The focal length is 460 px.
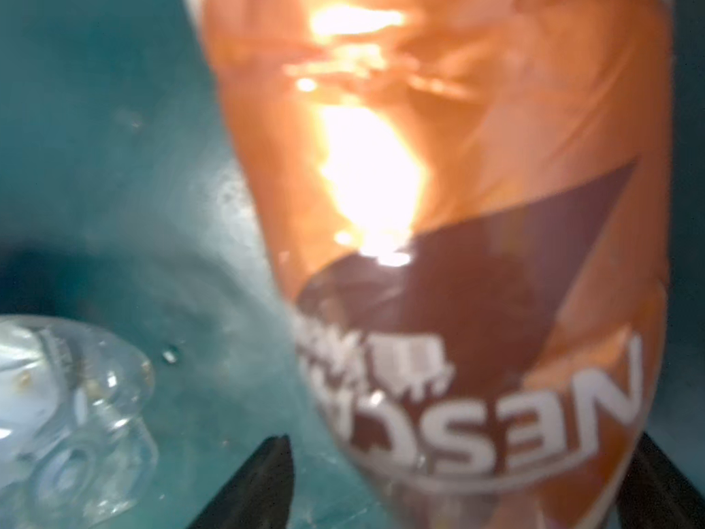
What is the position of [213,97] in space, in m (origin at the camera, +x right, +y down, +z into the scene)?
(-0.033, -0.039, 0.115)

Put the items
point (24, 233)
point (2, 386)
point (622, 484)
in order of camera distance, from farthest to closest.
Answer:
point (24, 233)
point (2, 386)
point (622, 484)

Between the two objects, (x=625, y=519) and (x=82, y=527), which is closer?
(x=625, y=519)

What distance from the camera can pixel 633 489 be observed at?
0.073 m

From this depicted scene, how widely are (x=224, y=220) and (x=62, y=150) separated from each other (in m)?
0.052

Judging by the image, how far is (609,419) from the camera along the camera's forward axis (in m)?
0.061

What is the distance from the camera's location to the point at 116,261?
148mm

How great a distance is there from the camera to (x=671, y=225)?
0.267 feet

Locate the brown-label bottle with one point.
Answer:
[440,139]

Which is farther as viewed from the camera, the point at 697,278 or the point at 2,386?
the point at 2,386

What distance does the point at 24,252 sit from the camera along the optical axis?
0.162 metres

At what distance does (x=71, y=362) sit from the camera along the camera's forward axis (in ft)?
0.445

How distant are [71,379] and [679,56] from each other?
6.09 inches

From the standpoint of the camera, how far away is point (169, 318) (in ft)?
0.482

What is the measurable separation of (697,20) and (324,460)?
13.5 centimetres

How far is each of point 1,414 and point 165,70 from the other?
0.080m

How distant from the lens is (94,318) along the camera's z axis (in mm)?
159

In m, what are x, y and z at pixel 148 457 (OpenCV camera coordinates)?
(-0.062, 0.055, 0.171)
